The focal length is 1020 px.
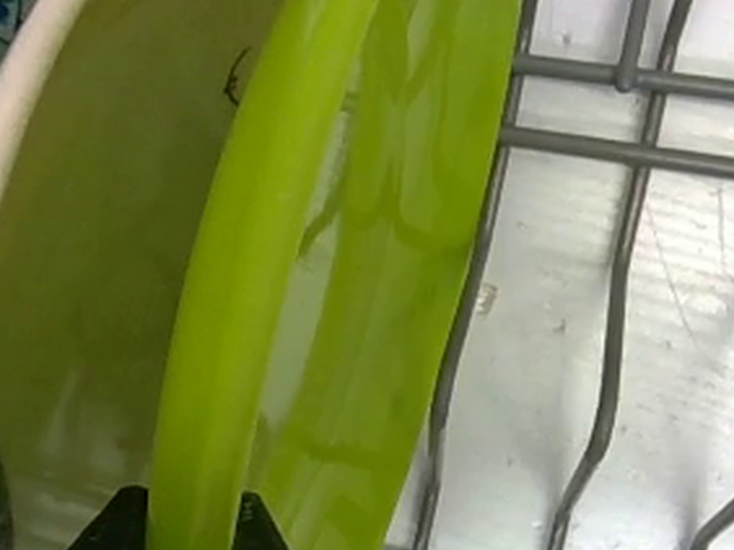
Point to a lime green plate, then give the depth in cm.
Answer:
(364, 258), 19.2 cm

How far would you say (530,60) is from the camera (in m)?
0.220

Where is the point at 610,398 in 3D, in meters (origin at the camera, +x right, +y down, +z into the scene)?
(0.051, 0.027, 0.223)

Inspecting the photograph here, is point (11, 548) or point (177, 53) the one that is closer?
point (11, 548)

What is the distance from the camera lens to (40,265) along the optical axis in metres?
0.120

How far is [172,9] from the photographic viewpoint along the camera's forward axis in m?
0.138

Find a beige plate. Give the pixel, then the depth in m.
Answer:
[79,232], 0.127 m

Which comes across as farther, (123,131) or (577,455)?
(577,455)

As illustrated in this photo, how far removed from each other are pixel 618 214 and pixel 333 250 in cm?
7.1

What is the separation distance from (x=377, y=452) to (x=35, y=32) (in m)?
0.125

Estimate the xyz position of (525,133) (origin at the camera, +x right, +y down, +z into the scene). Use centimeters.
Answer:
(3.2, -2.9, 22.1)

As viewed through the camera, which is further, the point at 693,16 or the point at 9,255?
the point at 693,16

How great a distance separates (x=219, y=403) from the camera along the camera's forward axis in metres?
0.099

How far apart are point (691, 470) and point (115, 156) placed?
147mm

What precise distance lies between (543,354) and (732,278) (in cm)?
4.0

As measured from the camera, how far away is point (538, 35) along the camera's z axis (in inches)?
8.78

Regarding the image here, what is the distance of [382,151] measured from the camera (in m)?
0.186

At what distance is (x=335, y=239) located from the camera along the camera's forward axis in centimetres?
18.1

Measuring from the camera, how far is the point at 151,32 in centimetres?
13.4
